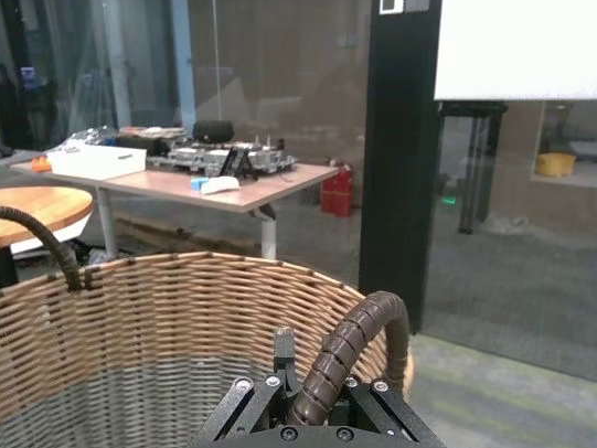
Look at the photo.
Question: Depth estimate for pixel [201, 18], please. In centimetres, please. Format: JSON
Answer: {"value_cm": 221.5}

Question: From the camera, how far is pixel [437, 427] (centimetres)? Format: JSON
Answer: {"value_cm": 145.9}

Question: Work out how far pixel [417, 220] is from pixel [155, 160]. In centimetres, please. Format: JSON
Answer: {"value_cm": 112.5}

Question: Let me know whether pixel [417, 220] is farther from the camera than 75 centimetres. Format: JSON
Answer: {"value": true}

